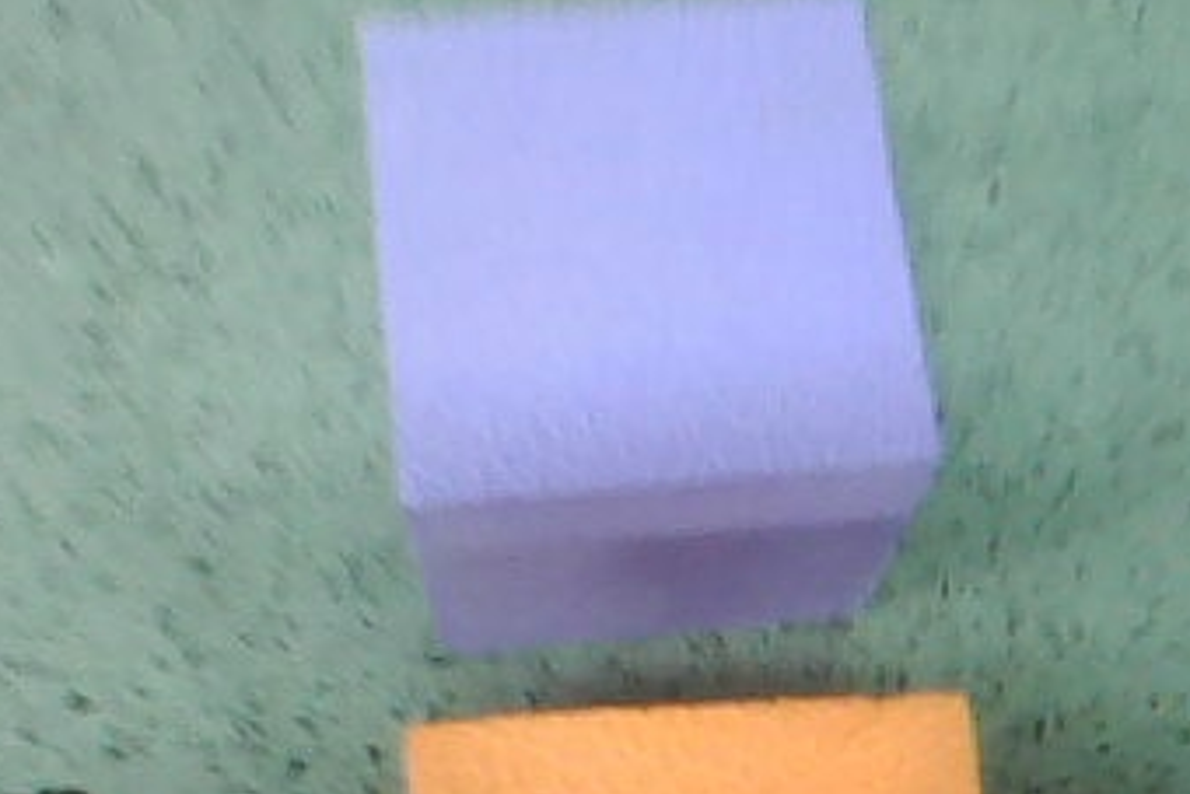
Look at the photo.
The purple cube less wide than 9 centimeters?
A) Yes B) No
A

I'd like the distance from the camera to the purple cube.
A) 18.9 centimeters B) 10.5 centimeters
A

